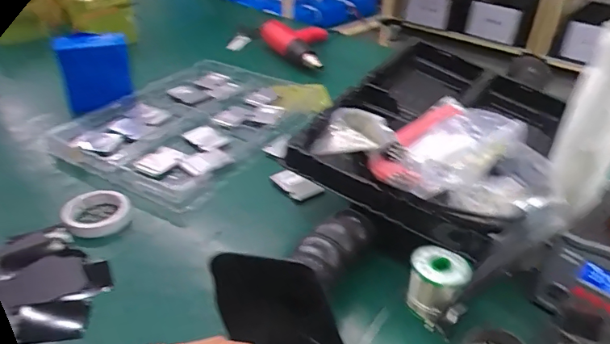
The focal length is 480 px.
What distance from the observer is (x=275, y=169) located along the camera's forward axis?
850 millimetres

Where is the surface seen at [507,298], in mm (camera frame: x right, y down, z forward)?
(264, 165, 624)

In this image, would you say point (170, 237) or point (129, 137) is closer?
point (170, 237)

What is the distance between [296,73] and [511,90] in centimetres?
64.4

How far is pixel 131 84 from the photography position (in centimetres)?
107.2

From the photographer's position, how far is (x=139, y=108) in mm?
1012

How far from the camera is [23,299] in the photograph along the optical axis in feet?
2.007

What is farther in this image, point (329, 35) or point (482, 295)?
point (329, 35)

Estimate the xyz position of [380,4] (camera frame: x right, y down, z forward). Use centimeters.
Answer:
(33.2, -73.7, 210.3)

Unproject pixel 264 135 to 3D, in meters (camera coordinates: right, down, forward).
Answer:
(-0.081, -0.073, 0.949)

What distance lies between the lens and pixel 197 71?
117.8 centimetres

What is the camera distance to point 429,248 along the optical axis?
0.603m

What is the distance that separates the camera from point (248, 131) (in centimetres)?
95.9

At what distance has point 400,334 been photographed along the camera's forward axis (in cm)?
57.9

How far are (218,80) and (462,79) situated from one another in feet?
1.841

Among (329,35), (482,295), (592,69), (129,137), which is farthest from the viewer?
(329,35)

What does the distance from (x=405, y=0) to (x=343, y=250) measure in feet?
8.115

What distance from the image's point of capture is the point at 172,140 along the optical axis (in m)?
0.903

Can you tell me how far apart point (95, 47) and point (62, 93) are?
128mm

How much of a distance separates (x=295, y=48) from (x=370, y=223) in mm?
772

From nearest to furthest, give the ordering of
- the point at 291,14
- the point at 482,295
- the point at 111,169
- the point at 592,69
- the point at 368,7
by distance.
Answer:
the point at 592,69, the point at 482,295, the point at 111,169, the point at 291,14, the point at 368,7

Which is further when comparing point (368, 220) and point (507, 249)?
point (368, 220)

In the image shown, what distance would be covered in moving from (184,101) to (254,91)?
6.32 inches
